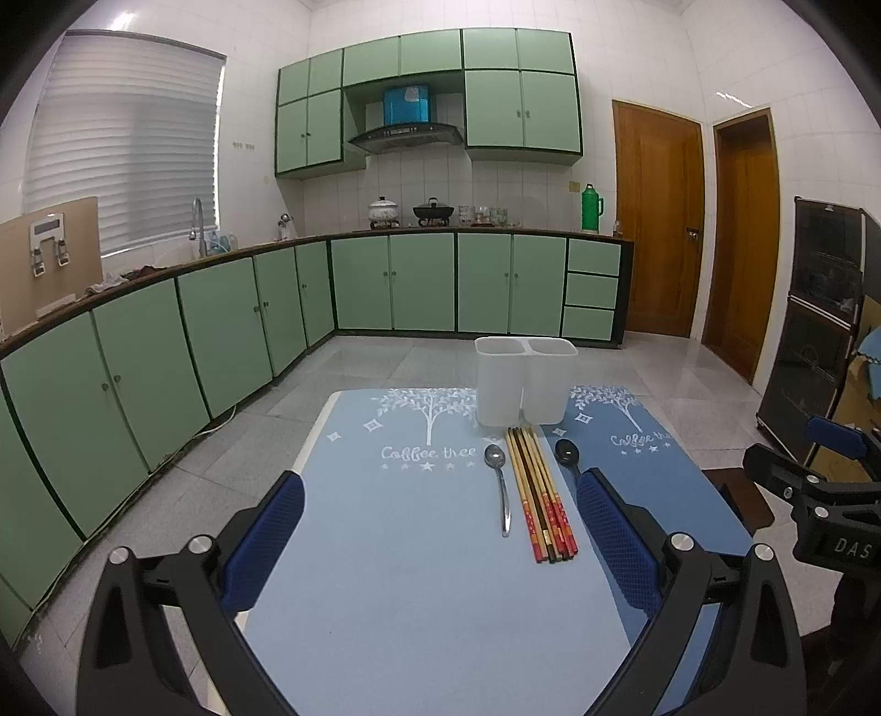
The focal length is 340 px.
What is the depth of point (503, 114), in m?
1.721
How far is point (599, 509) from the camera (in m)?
0.092
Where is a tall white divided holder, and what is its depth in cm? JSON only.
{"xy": [490, 356], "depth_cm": 46.3}
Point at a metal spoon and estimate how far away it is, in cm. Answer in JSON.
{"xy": [494, 456], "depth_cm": 44.0}
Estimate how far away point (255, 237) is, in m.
2.120
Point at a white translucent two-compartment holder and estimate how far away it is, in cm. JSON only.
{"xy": [530, 374], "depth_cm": 47.7}
